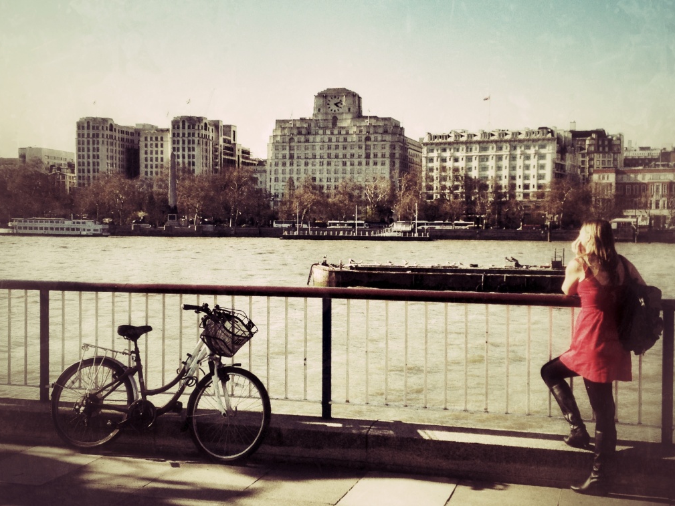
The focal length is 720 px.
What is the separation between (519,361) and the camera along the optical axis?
44.0 feet

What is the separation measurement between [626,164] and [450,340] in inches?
1169

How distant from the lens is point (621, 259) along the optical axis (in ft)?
14.6

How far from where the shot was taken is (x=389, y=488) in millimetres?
4708

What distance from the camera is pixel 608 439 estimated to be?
15.0 feet

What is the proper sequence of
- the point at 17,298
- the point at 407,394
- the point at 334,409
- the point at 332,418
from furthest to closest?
the point at 17,298 → the point at 407,394 → the point at 334,409 → the point at 332,418

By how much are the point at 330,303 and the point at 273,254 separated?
64.9 metres

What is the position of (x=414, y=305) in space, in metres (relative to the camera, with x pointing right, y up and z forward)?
(2.82, -1.91, 26.40)

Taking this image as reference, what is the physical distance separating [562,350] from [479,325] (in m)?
5.05

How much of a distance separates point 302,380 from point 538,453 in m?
6.56

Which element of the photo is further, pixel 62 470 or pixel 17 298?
pixel 17 298

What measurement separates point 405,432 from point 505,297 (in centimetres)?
119

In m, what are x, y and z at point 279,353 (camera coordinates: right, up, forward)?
(-1.11, -1.93, 13.77)

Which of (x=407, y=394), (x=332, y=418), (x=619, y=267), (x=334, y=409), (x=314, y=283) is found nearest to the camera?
(x=619, y=267)

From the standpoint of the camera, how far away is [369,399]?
369 inches

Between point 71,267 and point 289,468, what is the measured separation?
5221cm

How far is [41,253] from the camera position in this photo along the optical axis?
73.1 metres

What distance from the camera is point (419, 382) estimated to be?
437 inches

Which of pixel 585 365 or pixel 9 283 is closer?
pixel 585 365

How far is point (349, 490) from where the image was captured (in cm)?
465

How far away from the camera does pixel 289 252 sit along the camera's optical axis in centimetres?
7418

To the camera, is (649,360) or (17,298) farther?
(17,298)

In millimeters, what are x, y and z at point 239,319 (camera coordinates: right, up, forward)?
(-682, -459, 4998)
